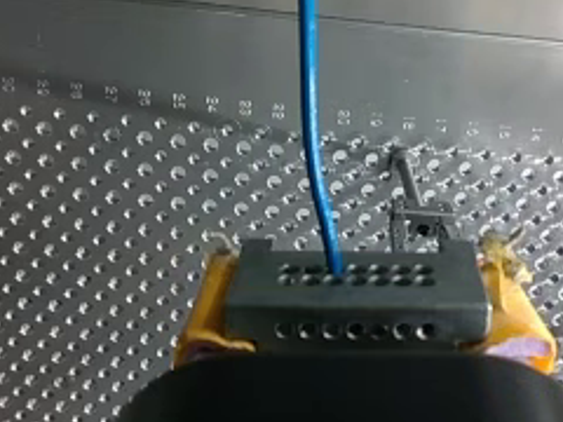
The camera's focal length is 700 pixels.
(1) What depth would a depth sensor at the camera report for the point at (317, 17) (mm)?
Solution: 411
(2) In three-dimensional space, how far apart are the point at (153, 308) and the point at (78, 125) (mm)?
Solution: 130
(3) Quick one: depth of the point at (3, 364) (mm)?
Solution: 511
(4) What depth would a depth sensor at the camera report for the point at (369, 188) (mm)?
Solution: 446
